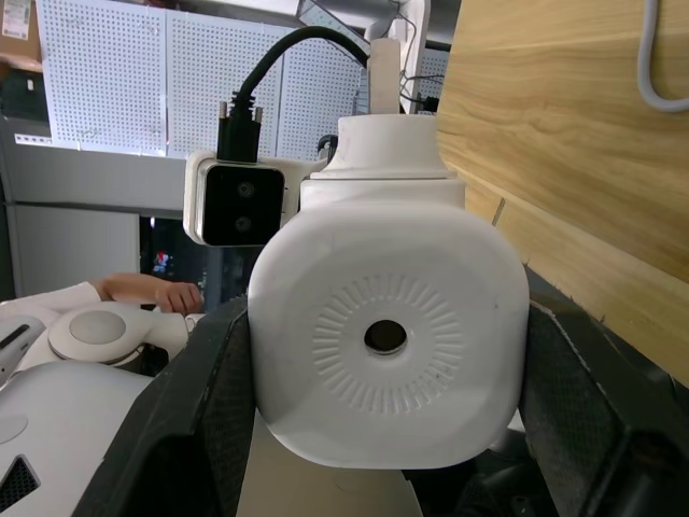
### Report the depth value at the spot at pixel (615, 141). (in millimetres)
302

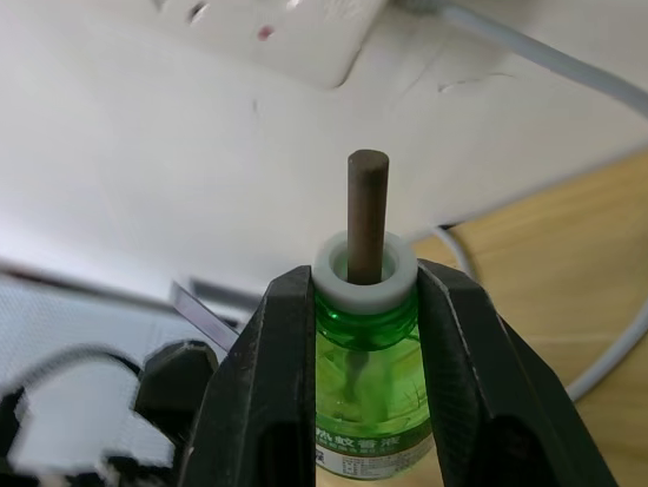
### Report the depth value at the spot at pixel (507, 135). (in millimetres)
252

